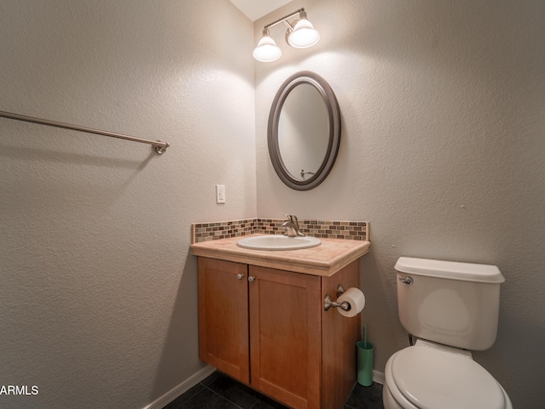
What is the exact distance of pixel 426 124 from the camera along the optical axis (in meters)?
1.25

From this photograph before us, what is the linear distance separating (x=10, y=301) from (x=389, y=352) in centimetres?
170

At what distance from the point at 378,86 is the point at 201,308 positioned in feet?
5.36

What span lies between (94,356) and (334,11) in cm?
220

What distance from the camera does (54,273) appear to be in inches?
36.5

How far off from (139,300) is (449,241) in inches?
60.9

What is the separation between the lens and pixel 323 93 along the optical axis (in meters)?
1.52

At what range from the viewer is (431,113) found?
124cm

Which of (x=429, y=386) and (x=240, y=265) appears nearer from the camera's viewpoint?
(x=429, y=386)

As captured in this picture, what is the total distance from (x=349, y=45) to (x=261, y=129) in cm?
76

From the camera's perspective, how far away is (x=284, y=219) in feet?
5.65

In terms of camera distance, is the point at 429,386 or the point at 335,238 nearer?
the point at 429,386

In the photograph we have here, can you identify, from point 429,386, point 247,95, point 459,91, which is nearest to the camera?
point 429,386

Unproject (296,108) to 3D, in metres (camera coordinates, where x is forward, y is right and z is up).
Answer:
(1.64, 0.16, 0.65)

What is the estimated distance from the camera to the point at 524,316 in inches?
42.1

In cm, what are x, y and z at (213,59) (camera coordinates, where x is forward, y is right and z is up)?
(155, -37, 91)

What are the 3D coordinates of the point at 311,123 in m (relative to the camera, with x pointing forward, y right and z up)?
(1.59, 0.26, 0.53)

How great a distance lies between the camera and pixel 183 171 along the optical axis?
1.37 metres

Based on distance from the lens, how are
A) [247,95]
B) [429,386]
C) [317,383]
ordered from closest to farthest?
1. [429,386]
2. [317,383]
3. [247,95]

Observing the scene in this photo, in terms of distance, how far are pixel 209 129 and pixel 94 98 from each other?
0.60 metres

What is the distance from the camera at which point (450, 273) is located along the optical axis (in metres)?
1.04

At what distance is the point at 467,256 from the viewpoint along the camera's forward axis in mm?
1169

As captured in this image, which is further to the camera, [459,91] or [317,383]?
[459,91]
